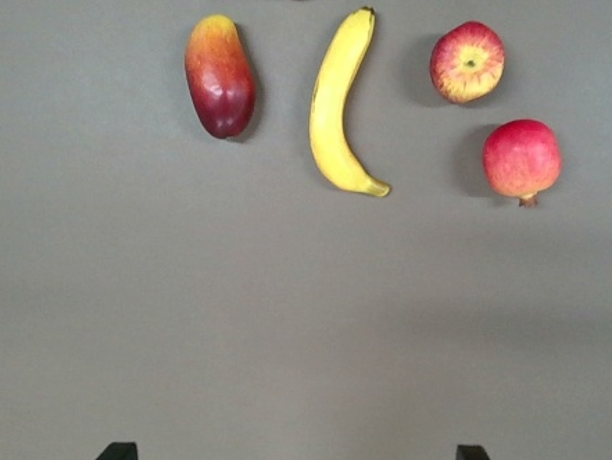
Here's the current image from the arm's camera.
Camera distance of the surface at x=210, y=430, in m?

0.666 metres.

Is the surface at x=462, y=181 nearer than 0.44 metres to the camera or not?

No.

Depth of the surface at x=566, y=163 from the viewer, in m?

0.574 metres.

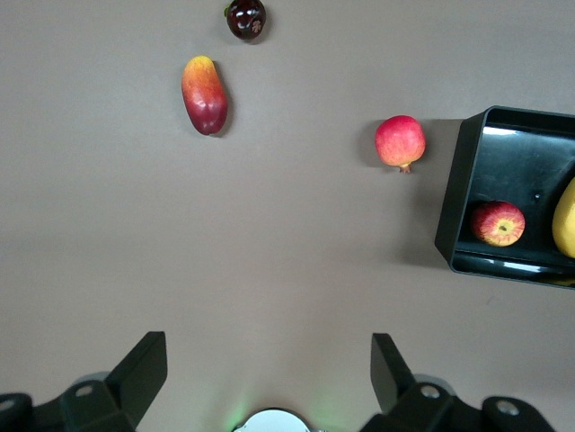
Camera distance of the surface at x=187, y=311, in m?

0.676 metres.

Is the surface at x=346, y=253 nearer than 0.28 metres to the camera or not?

No.

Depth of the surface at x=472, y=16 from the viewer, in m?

0.535 metres.

